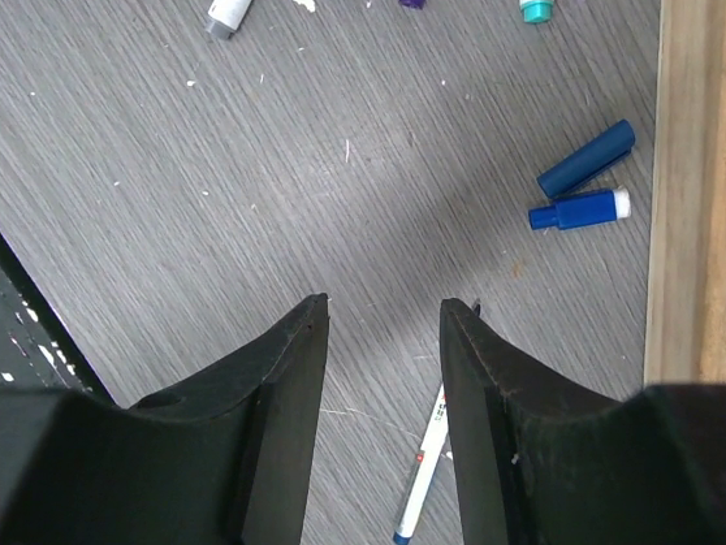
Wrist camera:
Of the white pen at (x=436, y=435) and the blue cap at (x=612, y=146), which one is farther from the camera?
The white pen.

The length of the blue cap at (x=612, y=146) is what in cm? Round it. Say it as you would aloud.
Four centimetres.

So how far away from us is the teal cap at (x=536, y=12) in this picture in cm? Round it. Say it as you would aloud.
Twenty centimetres.

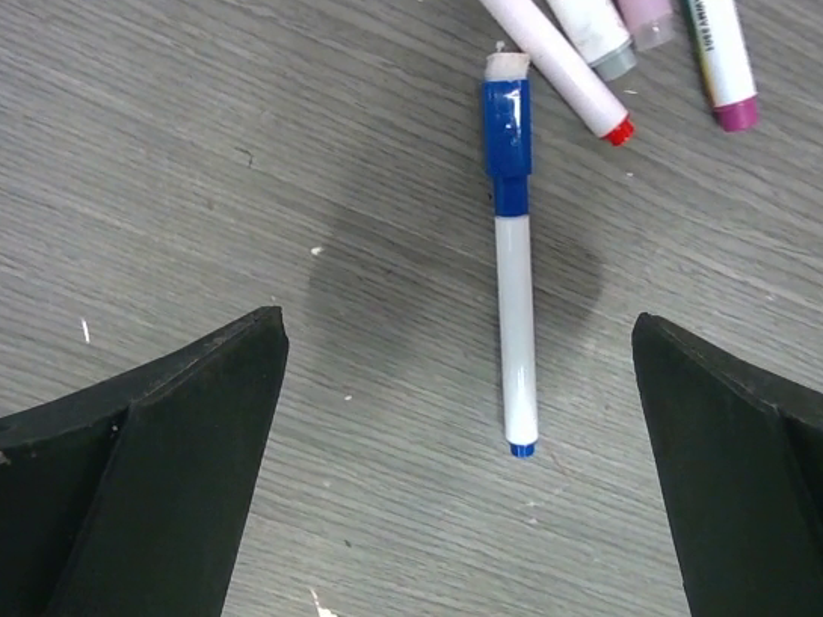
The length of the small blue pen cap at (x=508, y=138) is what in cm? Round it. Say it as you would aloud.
Three centimetres.

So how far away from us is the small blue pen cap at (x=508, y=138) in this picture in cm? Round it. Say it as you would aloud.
Fourteen centimetres.

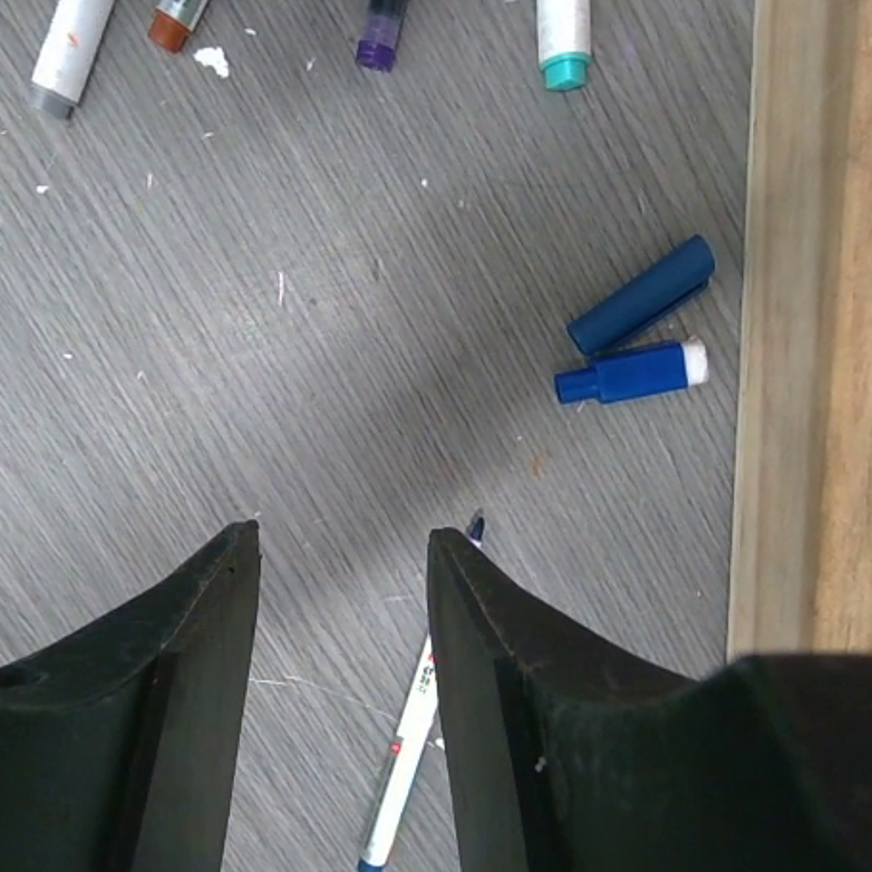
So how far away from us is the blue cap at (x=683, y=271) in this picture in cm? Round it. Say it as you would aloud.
Twenty centimetres.

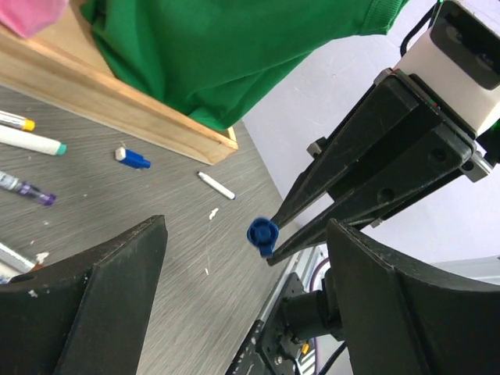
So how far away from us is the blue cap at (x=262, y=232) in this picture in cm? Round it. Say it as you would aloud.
Twelve centimetres.

